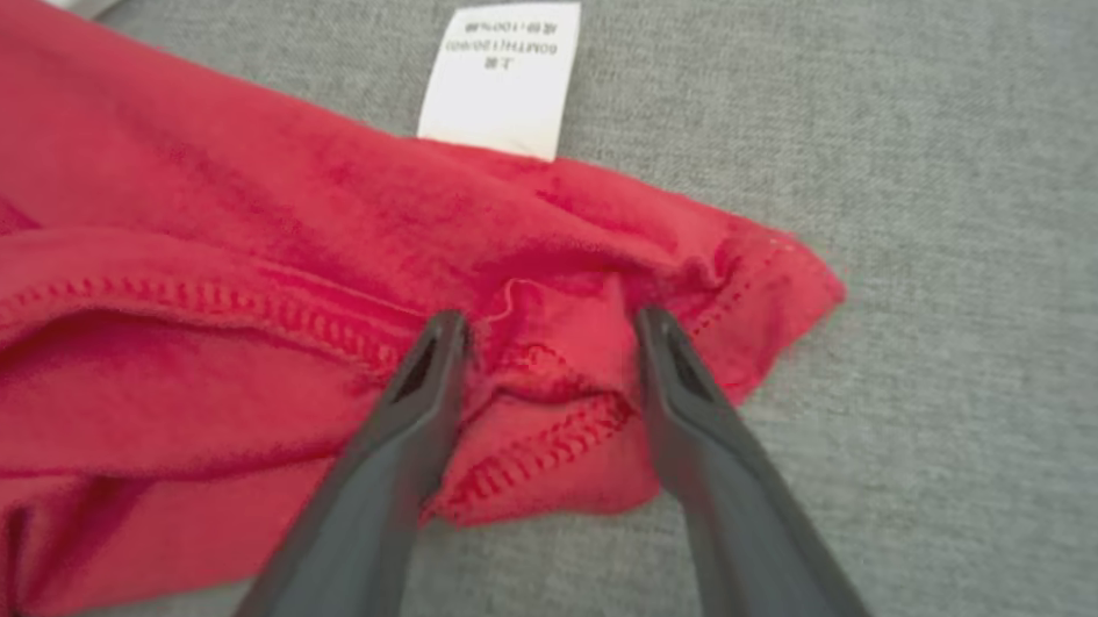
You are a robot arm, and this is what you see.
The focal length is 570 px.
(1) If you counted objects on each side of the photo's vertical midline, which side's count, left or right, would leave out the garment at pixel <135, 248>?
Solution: right
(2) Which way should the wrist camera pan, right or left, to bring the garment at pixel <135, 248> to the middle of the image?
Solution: left
